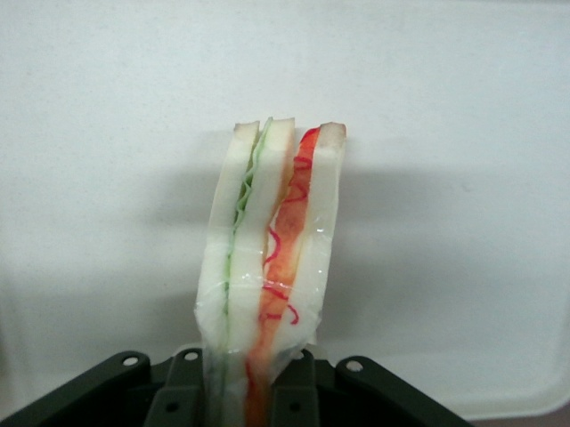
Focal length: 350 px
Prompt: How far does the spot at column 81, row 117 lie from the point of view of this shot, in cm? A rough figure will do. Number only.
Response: 17

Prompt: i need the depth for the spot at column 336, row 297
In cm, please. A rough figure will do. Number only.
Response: 21

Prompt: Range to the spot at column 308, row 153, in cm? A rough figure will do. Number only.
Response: 14

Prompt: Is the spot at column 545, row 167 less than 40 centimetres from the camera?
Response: yes

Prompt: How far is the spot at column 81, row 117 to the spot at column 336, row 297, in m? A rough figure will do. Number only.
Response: 0.17

